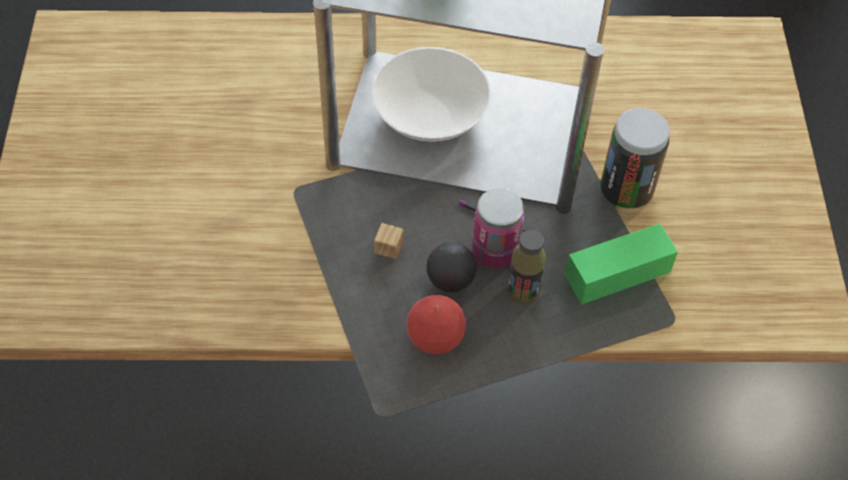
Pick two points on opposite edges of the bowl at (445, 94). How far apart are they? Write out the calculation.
True span ≈ 17.1 cm
Endpoints: (372, 94), (490, 94)
Apparent span = 490 - 372 = 118 px
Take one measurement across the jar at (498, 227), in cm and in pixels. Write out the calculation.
True span ≈ 6.1 cm
Endpoints: (474, 225), (521, 230)
Apparent span = √((521 - 474)² + (230 - 225)²) = 47 px
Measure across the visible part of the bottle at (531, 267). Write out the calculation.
True span ≈ 4.1 cm
Endpoints: (511, 264), (543, 270)
Apparent span = √((543 - 511)² + (270 - 264)²) = 33 px
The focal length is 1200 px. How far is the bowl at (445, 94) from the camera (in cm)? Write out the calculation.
Distance = focal length × true span / apparent span = 1200 × 17.1 / 118 = 173.9 cm
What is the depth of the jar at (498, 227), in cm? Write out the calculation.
Distance = focal length × true span / apparent span = 1200 × 6.1 / 47 = 155.7 cm
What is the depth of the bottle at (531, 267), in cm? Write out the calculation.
Distance = focal length × true span / apparent span = 1200 × 4.1 / 33 = 149.1 cm
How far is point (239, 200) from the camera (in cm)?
167.9
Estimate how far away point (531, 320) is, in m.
1.578
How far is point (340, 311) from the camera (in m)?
1.580
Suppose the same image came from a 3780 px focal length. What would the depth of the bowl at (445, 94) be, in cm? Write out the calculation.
Distance = focal length × true span / apparent span = 3780 × 17.1 / 118 = 547.8 cm
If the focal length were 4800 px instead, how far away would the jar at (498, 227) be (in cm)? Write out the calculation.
Distance = focal length × true span / apparent span = 4800 × 6.1 / 47 = 623.0 cm
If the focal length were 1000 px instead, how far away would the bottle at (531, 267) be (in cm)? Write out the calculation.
Distance = focal length × true span / apparent span = 1000 × 4.1 / 33 = 124.2 cm
